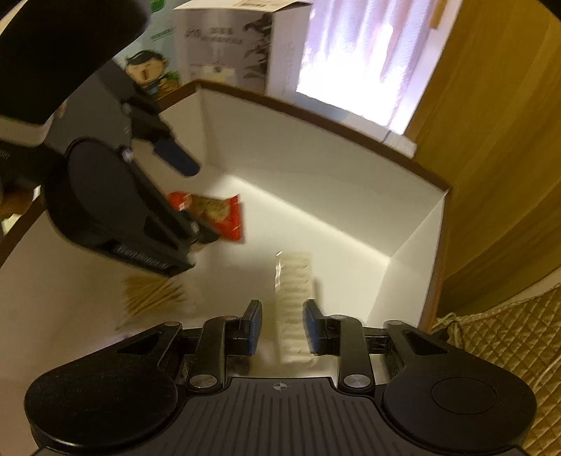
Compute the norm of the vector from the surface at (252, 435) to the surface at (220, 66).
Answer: 32.5 centimeters
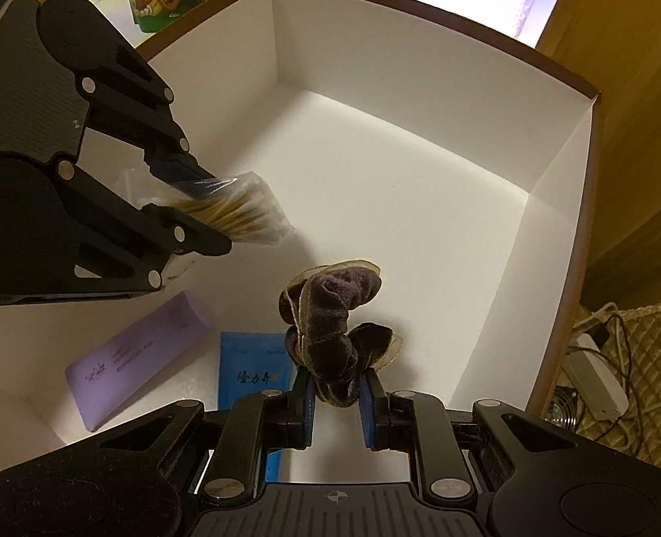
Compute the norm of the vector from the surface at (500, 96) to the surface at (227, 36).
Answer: 18.5 centimeters
